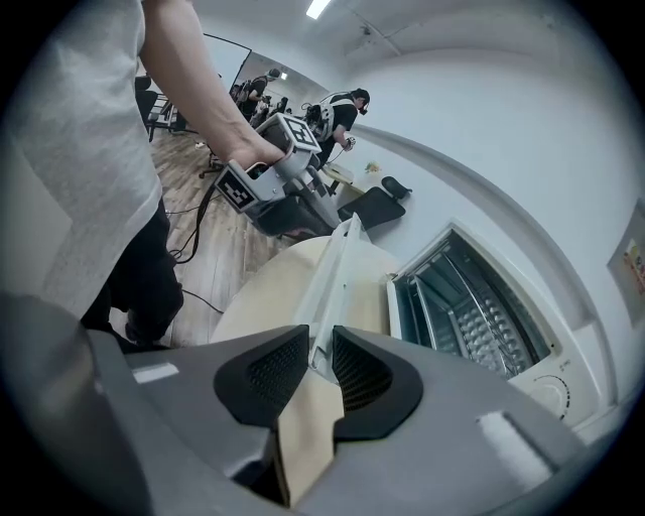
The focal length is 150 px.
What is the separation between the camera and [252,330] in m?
0.185

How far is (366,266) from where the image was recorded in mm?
467

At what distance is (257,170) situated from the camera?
0.532ft

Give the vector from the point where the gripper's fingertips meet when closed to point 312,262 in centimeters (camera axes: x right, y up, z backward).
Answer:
(-1.6, 3.2, -23.5)

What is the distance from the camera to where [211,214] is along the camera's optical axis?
3.943 feet

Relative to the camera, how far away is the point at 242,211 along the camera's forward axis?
169 millimetres

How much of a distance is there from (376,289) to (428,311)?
0.502ft

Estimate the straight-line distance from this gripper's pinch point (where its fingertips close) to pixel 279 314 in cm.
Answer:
13.5

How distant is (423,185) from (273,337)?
1.547 metres

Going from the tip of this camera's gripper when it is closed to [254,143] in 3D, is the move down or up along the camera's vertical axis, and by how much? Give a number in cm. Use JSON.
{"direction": "up", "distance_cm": 18.7}

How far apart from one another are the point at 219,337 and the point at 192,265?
1.013 m

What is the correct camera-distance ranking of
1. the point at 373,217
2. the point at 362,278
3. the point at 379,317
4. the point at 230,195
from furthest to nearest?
the point at 373,217 → the point at 362,278 → the point at 379,317 → the point at 230,195

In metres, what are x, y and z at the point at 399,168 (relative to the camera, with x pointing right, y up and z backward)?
(0.791, 0.871, -1.360)

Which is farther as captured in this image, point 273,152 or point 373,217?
point 373,217

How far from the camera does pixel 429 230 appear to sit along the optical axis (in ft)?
3.522

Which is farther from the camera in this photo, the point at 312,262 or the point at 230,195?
the point at 312,262

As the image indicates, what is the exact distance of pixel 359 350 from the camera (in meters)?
0.077

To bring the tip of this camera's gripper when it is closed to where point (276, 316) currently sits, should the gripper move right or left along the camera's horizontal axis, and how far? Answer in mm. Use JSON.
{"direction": "left", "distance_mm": 63}

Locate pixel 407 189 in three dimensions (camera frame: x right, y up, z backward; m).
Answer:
(0.768, 0.573, -1.221)

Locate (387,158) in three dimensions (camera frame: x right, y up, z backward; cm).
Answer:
(73.2, 107.2, -149.3)

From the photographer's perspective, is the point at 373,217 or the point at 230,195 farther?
the point at 373,217

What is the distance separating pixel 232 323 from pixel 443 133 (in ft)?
5.687

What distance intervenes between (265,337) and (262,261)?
1.158 meters

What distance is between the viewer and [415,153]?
1218mm

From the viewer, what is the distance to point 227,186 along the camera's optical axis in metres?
0.144

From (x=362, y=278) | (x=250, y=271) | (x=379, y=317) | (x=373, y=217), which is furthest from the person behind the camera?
(x=373, y=217)

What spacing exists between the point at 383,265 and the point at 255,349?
0.532 metres
